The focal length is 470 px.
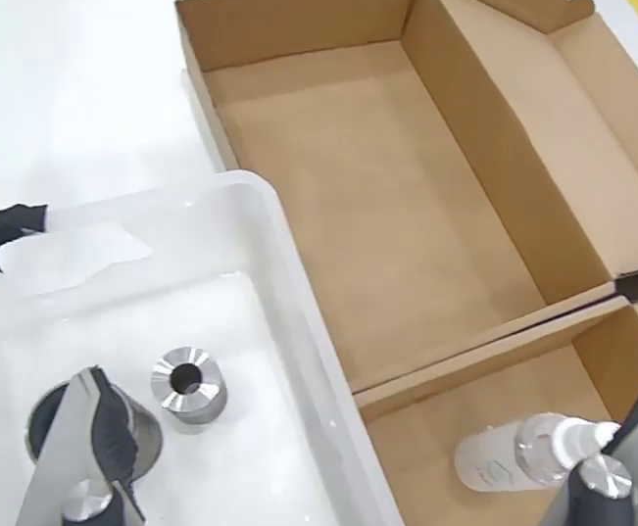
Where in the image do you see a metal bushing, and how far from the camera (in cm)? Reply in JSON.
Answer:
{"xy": [186, 383], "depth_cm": 27.7}

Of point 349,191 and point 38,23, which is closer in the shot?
point 349,191

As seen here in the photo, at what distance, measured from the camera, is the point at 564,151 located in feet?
1.228

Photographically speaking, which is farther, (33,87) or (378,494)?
(33,87)

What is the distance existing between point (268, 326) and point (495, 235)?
0.202 m

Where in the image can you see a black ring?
[36,429]

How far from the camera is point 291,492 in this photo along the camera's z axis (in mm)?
288

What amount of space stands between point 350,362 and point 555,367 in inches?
6.29

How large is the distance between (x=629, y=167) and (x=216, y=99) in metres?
0.399

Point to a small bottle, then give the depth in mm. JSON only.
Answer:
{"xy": [497, 456], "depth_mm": 238}

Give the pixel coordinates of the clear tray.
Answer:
(319,347)

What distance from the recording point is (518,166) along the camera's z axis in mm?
366

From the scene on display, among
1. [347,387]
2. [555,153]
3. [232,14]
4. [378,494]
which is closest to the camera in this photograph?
[378,494]

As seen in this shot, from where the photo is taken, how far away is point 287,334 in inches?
12.05

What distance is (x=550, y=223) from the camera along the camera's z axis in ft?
1.133

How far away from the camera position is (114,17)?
0.466 metres

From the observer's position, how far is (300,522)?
280 millimetres

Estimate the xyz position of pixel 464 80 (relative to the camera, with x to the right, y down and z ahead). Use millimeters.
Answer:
(120, -153, 406)

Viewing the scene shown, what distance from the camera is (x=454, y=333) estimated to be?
34.2cm

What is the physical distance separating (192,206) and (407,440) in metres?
0.201

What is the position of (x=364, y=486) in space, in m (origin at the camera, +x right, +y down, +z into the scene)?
(0.020, 0.108, 0.214)
